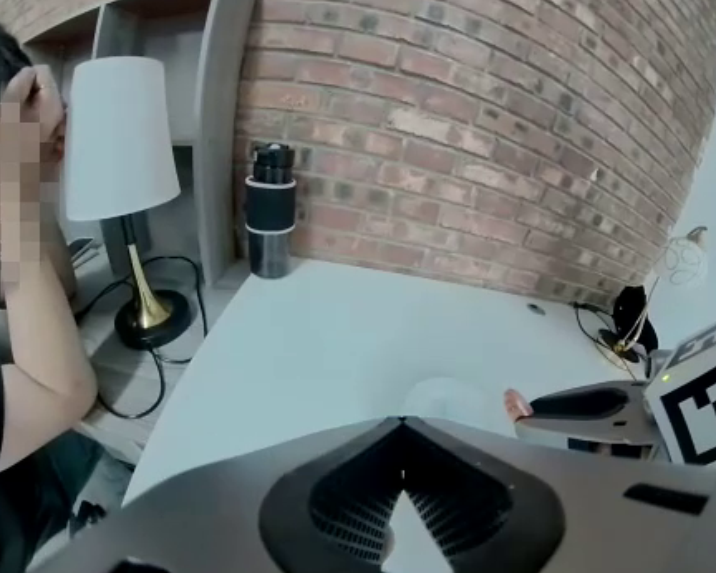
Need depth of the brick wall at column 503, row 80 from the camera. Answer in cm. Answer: 37.6
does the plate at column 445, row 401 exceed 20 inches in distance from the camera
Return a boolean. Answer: False
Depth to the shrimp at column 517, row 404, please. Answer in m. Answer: 0.190
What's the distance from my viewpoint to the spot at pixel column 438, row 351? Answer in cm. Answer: 40.0
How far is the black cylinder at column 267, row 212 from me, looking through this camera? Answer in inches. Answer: 16.9
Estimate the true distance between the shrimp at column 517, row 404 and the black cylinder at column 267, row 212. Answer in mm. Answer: 457
